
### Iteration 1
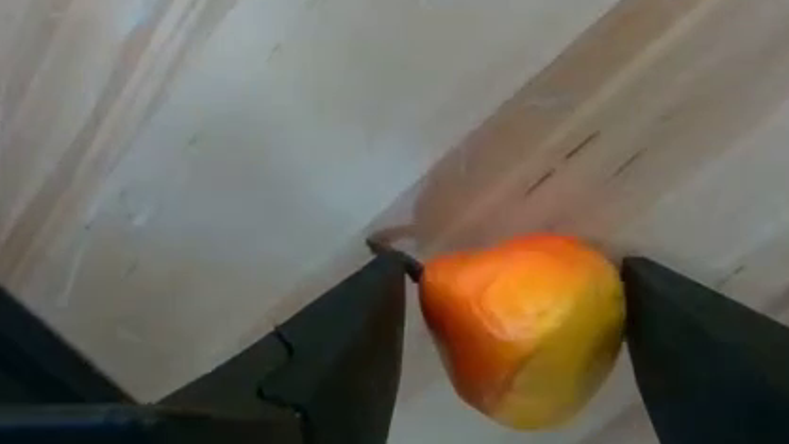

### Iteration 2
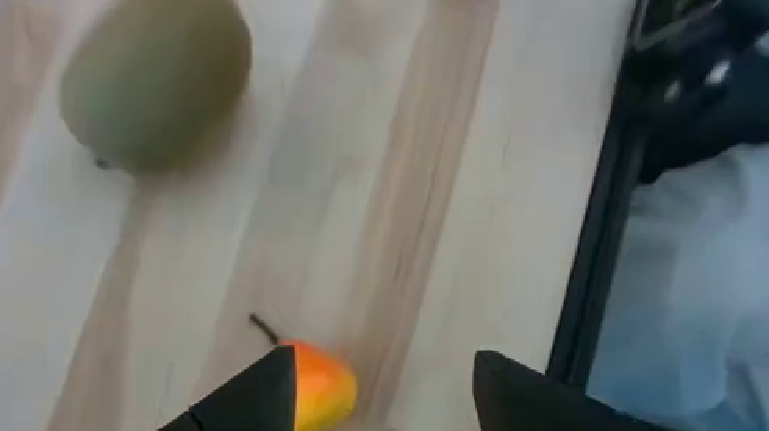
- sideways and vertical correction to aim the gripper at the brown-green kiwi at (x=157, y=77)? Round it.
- Move 7 cm left and 6 cm up.
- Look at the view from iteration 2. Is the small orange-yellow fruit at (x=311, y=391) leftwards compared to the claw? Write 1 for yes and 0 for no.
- 1
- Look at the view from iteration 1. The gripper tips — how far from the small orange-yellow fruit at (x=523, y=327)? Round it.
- It measures 2 cm.
